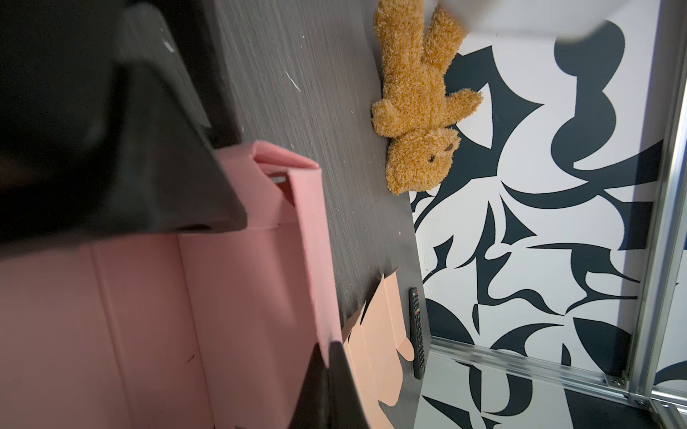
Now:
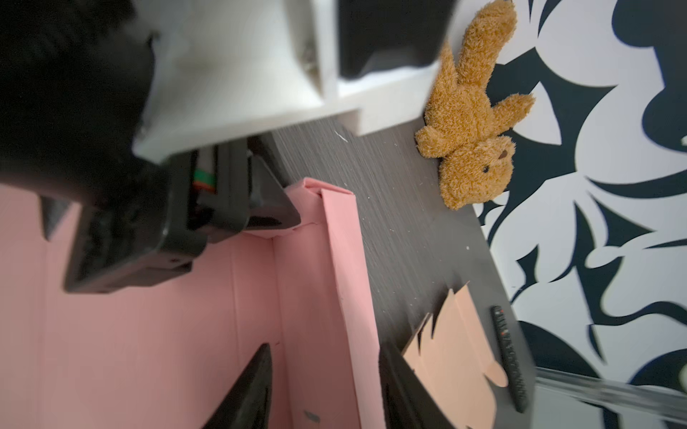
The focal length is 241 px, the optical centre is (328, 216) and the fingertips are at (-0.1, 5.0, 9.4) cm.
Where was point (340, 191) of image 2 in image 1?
[307, 165]
